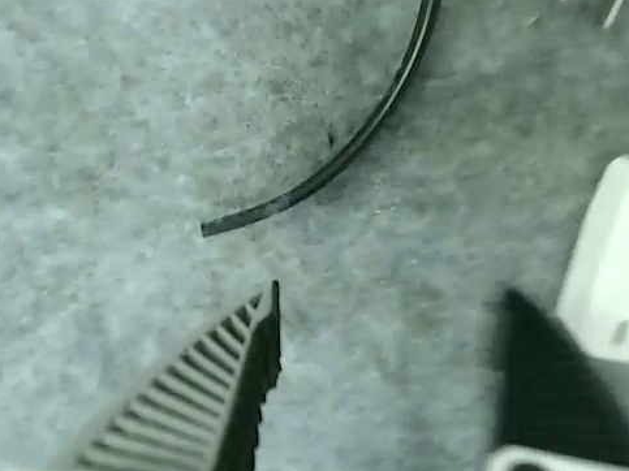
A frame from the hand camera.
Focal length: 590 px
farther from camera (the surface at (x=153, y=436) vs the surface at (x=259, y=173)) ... the surface at (x=259, y=173)
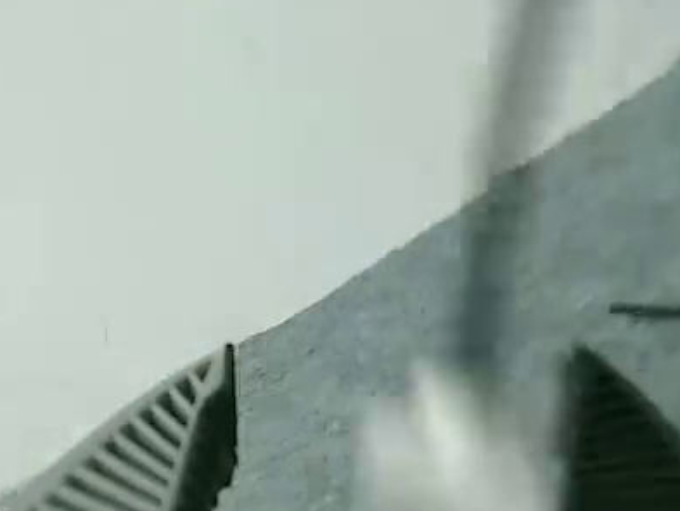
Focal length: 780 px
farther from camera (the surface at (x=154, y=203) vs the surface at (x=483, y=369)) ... the surface at (x=154, y=203)
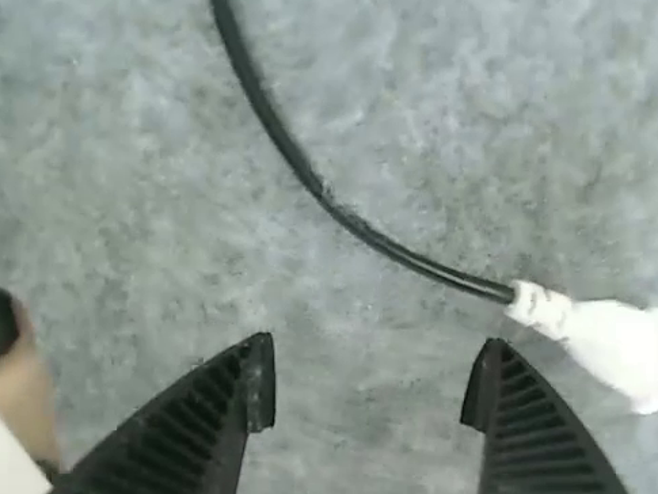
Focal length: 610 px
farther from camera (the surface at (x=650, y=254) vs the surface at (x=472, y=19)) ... the surface at (x=650, y=254)
